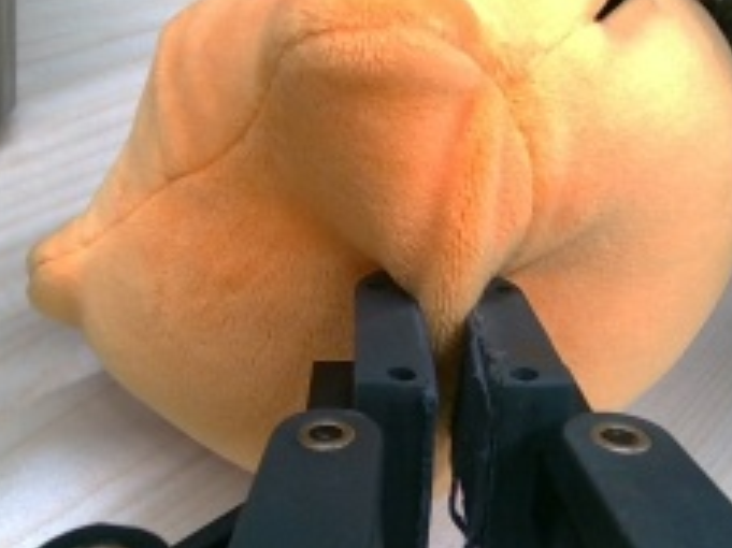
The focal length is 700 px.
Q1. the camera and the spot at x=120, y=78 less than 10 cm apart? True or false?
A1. false

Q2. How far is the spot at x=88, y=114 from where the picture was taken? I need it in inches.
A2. Estimated at 8.6 in.

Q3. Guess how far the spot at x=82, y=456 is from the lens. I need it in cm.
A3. Around 15.2 cm.

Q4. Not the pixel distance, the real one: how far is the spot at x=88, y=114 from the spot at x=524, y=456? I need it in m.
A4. Around 0.190 m, point to point.

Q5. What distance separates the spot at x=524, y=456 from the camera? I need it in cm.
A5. 7.3 cm, roughly.

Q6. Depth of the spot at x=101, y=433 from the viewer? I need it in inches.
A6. It's roughly 6.2 in from the lens.

